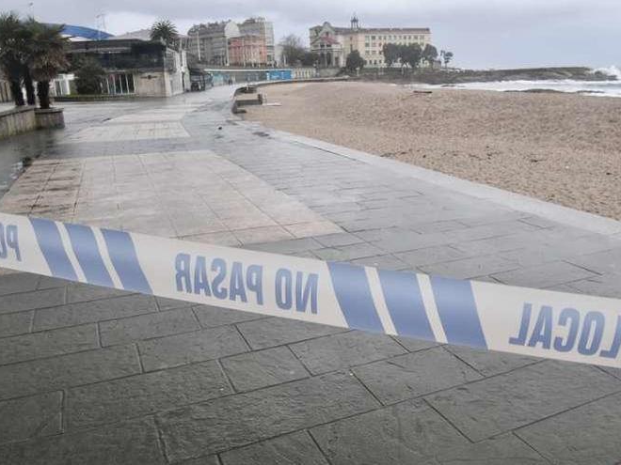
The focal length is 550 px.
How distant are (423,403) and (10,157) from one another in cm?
1186

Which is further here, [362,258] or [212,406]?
[362,258]

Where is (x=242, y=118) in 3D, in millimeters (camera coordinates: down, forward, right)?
(-4541, 21924, -2713)

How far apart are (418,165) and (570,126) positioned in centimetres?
821

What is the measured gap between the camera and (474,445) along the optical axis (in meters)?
2.23

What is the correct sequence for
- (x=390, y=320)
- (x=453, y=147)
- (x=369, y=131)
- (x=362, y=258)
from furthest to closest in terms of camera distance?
(x=369, y=131) > (x=453, y=147) > (x=362, y=258) > (x=390, y=320)

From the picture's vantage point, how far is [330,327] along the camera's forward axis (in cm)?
337

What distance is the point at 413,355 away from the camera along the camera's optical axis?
2995 millimetres

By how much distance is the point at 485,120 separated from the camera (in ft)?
59.5

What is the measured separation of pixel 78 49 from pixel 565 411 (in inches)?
2364

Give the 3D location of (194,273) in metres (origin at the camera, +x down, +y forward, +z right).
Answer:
(0.19, 2.53, -0.53)

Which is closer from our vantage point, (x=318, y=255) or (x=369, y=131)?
(x=318, y=255)

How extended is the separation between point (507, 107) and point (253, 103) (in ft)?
53.5

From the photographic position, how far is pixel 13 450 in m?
2.26

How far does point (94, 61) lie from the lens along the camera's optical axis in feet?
159

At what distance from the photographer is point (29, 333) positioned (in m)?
3.35

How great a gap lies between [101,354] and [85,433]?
761 millimetres

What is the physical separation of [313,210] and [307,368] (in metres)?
3.56

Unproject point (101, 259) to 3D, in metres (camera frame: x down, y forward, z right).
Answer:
(0.13, 2.69, -1.01)

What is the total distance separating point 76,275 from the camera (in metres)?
2.76

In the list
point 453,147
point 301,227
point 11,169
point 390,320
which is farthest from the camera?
point 453,147

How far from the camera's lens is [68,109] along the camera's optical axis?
31.2 m

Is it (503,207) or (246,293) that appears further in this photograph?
(503,207)
